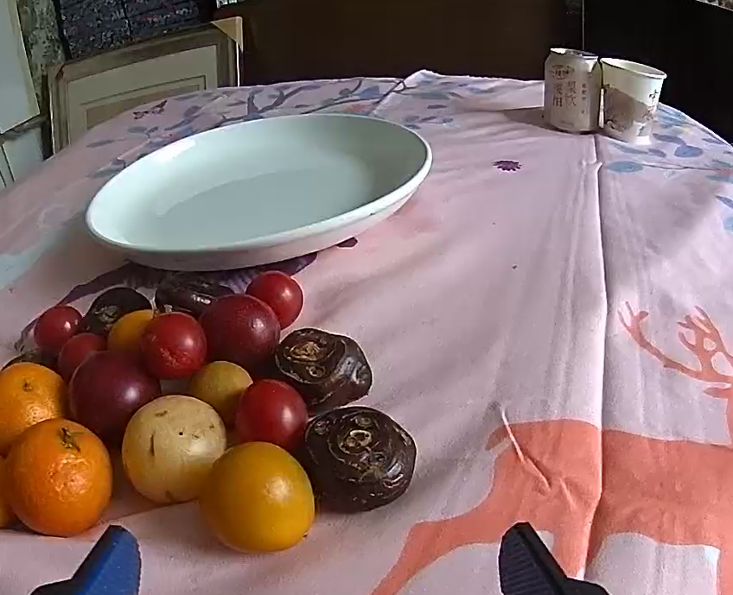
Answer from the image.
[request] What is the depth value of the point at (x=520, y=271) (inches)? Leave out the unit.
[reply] 12.1
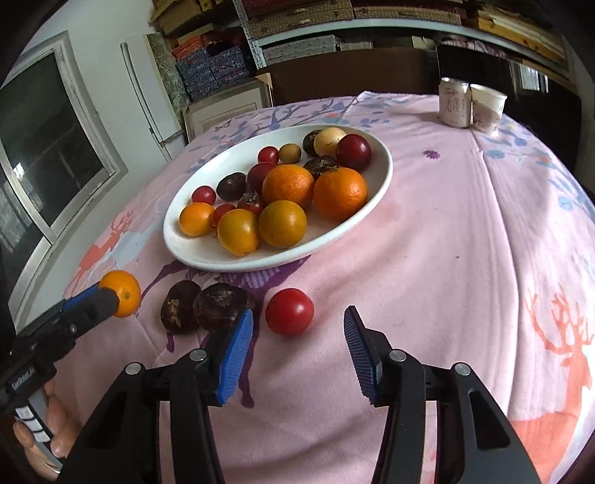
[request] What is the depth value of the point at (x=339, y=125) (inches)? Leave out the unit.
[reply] 10.6
